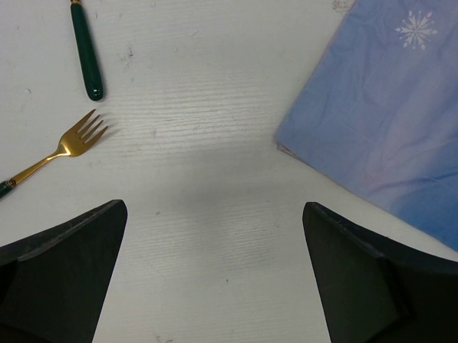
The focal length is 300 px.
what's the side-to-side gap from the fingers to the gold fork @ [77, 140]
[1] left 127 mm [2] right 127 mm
1
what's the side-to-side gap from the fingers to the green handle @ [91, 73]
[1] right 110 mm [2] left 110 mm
2
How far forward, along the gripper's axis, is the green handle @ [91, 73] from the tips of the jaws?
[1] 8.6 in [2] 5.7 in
2
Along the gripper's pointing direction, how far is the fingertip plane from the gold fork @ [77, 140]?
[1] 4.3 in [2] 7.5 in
1
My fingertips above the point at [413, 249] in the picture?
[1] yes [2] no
1
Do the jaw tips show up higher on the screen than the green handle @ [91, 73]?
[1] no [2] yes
1
